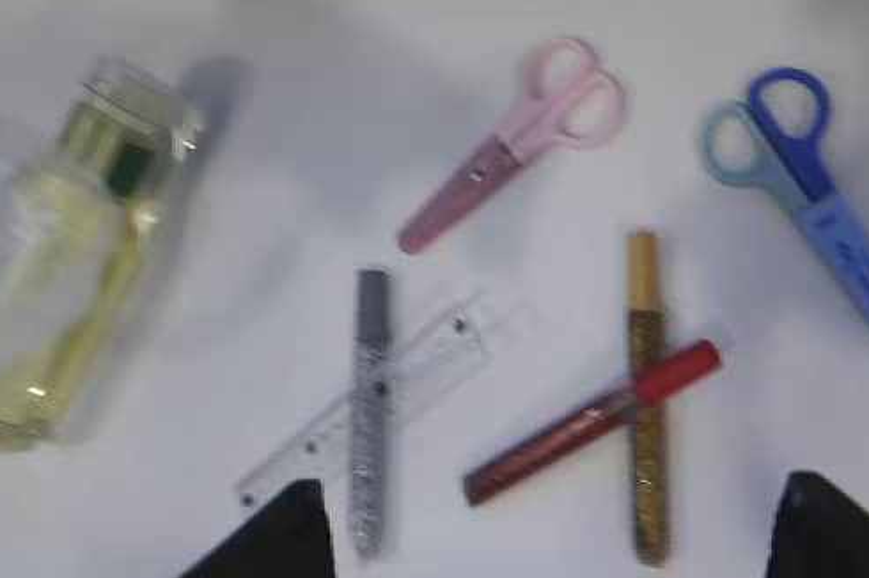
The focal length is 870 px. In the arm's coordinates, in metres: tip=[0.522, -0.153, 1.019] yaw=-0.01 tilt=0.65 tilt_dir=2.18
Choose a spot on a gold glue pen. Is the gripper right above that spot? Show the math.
Gold glue pen: at (644, 320)
Going straight down, the gripper lands at: (779, 433)
Gap right in the picture ≈ -0.049 m
Gap up in the picture ≈ 0.045 m
Picture right, in the arm's axes = (cos(yaw), sin(yaw)) = (cos(-0.01), sin(-0.01)) = (1.000, -0.010)
Picture up, in the arm's axes = (-sin(yaw), cos(yaw)) = (0.010, 1.000)
Move = gap right × picture right + gap up × picture up = -0.049 × (1.000, -0.010) + 0.045 × (0.010, 1.000) = (-0.049, 0.045) m
Target = tip + move = (0.522, -0.153) + (-0.049, 0.045) = (0.473, -0.108) m
Distance to move = √((-0.049)² + 0.045²) = 0.067 m
Lined up (within 0.02 m)? 0.067 ≥ 0.02, so no
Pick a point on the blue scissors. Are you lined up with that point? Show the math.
Blue scissors: at (790, 172)
Going straight down, the gripper lands at: (779, 433)
Gap right in the picture ≈ 0.007 m
Gap up in the picture ≈ 0.100 m
Picture right, in the arm's axes = (cos(yaw), sin(yaw)) = (cos(-0.01), sin(-0.01)) = (1.000, -0.010)
Picture up, in the arm's axes = (-sin(yaw), cos(yaw)) = (0.010, 1.000)
Move = gap right × picture right + gap up × picture up = 0.007 × (1.000, -0.010) + 0.100 × (0.010, 1.000) = (0.008, 0.100) m
Target = tip + move = (0.522, -0.153) + (0.008, 0.100) = (0.530, -0.053) m
Distance to move = √(0.008² + 0.100²) = 0.100 m
Lined up (within 0.02 m)? 0.100 ≥ 0.02, so no
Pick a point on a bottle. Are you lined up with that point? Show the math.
Bottle: at (116, 165)
Going straight down, the gripper lands at: (779, 433)
Gap right in the picture ≈ -0.314 m
Gap up in the picture ≈ 0.130 m
Picture right, in the arm's axes = (cos(yaw), sin(yaw)) = (cos(-0.01), sin(-0.01)) = (1.000, -0.010)
Picture up, in the arm's axes = (-sin(yaw), cos(yaw)) = (0.010, 1.000)
Move = gap right × picture right + gap up × picture up = -0.314 × (1.000, -0.010) + 0.130 × (0.010, 1.000) = (-0.313, 0.133) m
Target = tip + move = (0.522, -0.153) + (-0.313, 0.133) = (0.209, -0.020) m
Distance to move = √((-0.313)² + 0.133²) = 0.340 m
Lined up (within 0.02 m)? 0.340 ≥ 0.02, so no
